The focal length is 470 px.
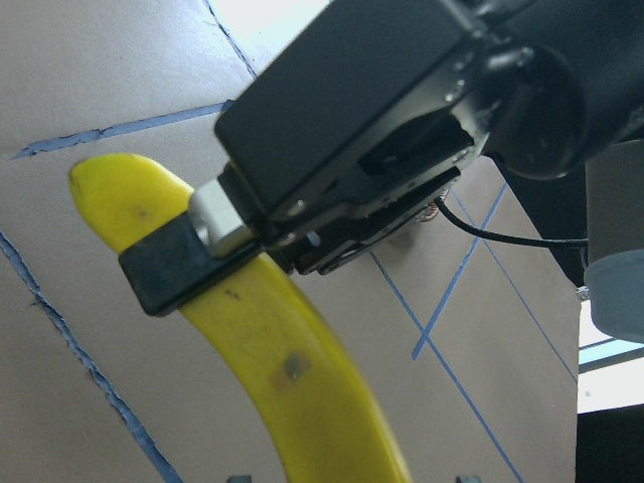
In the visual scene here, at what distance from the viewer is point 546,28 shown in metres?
0.121

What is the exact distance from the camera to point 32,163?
1.184 ft

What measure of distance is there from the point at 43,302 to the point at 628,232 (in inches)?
14.81

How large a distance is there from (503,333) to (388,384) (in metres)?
0.381

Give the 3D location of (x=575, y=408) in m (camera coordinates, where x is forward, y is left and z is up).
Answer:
(0.931, -0.504, -0.327)

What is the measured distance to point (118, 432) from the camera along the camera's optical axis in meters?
0.321

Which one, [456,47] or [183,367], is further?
[183,367]

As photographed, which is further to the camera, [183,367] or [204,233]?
[183,367]

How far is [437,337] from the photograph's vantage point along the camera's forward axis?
26.53 inches

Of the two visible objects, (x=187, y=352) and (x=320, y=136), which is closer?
(x=320, y=136)

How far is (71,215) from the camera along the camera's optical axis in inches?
14.36

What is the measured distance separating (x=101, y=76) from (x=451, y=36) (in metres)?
0.437

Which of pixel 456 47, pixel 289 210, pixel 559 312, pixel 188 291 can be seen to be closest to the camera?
pixel 456 47

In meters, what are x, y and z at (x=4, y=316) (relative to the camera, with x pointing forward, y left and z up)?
(0.303, 0.207, -0.047)

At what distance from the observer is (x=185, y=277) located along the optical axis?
0.467 feet

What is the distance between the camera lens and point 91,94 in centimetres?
42.8

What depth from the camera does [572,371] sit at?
1.008m

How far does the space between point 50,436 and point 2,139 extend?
220 millimetres

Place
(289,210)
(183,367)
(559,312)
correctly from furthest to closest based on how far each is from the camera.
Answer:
(559,312) > (183,367) > (289,210)

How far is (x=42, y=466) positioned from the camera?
282 mm

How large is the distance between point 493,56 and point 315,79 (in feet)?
0.154

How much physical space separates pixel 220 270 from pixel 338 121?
0.200ft

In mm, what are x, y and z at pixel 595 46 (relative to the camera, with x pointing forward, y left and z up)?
(121, -71, 51)
